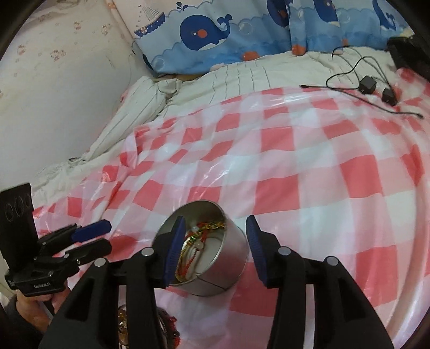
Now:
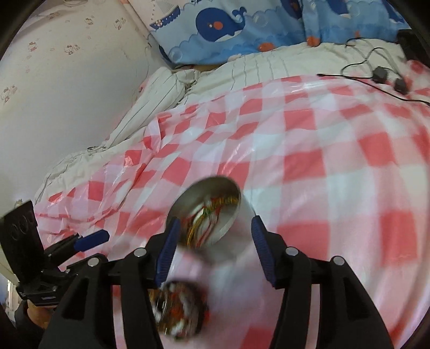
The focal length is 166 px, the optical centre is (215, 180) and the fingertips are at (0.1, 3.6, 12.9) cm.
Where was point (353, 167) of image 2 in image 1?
[331, 198]
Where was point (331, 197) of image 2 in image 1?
[303, 232]
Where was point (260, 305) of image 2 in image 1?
[226, 340]
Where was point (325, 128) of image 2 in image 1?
[304, 149]
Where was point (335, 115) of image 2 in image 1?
[317, 133]
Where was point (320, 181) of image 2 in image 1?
[293, 213]
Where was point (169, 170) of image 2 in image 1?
[141, 192]
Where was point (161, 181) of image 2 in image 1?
[133, 203]
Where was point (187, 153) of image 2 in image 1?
[160, 174]
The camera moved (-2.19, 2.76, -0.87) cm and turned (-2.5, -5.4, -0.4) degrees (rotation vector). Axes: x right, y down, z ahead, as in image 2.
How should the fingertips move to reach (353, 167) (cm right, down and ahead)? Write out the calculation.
In image 1: (331, 198)
Lens distortion: too large to triangulate
Estimated depth ≈ 14.0 cm
Right of the camera ≈ 15.6 cm
Down from the camera ≈ -1.4 cm
Offset = (right, down, depth) - fingertips = (15.6, -1.4, 14.0) - (0.1, 3.6, 12.9) = (15.5, -5.0, 1.1) cm
Between the fingers? no
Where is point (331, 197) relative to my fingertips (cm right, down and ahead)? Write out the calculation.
In image 1: (303, 232)
Lens distortion: too large to triangulate
Estimated depth ≈ 14.0 cm
Right of the camera ≈ 11.9 cm
Down from the camera ≈ 1.8 cm
Offset = (right, down, depth) - fingertips = (11.9, 1.8, 14.0) - (0.1, 3.6, 12.9) = (11.8, -1.8, 1.1) cm
Between the fingers? no
